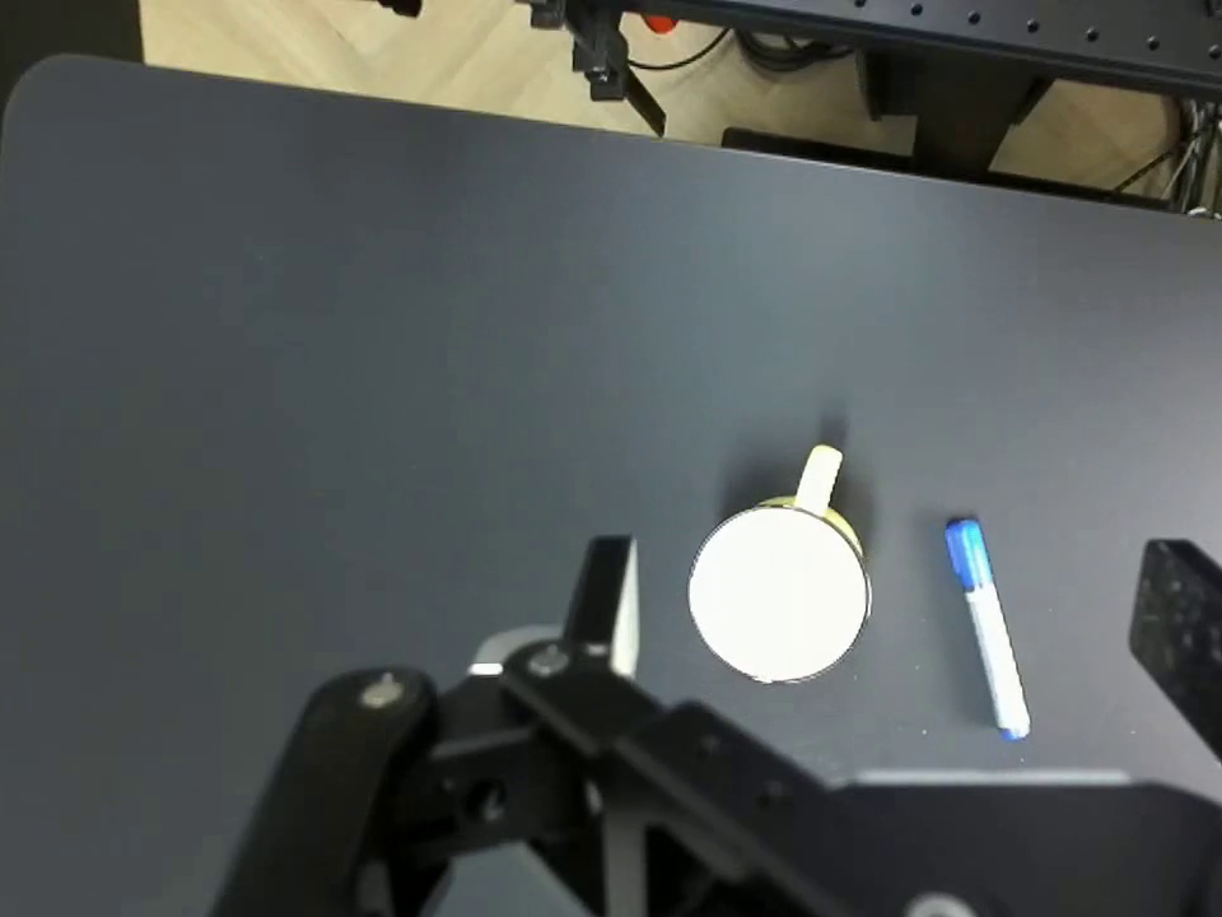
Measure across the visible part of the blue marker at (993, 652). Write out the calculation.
Actual size ~ 13.3 cm
Endpoints: (959, 520), (1016, 739)
Apparent size = sqrt((1016 - 959)**2 + (739 - 520)**2) = 226 px
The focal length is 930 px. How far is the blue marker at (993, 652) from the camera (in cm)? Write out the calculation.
Depth = focal length * actual size / apparent size = 930 * 13.3 / 226 = 54.7 cm
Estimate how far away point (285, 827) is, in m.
0.09
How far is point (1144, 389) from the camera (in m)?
0.53
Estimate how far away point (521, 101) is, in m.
1.39
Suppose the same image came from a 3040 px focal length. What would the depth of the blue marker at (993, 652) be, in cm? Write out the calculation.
Depth = focal length * actual size / apparent size = 3040 * 13.3 / 226 = 178.9 cm
